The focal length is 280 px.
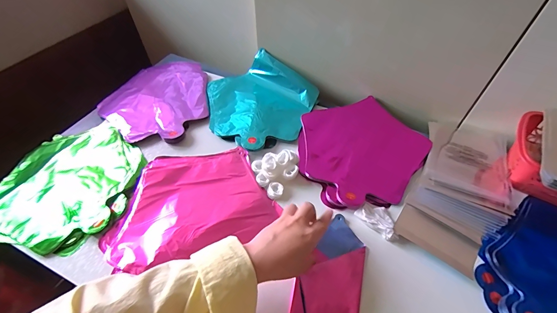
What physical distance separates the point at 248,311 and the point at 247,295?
0.75 inches

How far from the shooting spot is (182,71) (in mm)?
678

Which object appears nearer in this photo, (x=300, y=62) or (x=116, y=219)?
(x=116, y=219)

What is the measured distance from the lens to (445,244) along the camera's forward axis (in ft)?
1.36

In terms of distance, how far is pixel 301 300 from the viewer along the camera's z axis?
0.36 metres

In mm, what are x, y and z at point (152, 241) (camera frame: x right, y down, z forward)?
(-181, 122, 399)

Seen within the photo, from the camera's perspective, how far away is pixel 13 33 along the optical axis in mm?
801

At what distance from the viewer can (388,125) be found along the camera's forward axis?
555mm

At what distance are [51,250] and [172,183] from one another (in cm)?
18.9

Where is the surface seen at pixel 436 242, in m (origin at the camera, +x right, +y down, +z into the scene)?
(0.235, 0.128, 0.416)

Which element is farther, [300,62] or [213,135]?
[300,62]

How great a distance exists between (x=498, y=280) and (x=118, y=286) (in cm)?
47.1

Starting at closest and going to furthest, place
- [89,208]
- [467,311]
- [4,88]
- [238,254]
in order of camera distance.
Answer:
1. [238,254]
2. [467,311]
3. [89,208]
4. [4,88]

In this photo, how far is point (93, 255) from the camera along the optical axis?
0.41 m

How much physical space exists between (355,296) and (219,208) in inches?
9.09

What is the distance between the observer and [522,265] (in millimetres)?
393

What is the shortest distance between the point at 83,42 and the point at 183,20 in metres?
0.48

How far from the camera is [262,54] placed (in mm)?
651

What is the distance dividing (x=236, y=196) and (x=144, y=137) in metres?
0.24

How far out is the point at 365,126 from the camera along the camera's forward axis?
553 mm

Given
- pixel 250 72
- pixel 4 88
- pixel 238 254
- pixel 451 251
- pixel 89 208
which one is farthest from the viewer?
pixel 4 88

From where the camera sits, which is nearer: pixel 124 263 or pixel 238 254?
pixel 238 254

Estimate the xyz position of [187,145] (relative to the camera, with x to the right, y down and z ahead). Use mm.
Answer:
(-175, -21, 536)
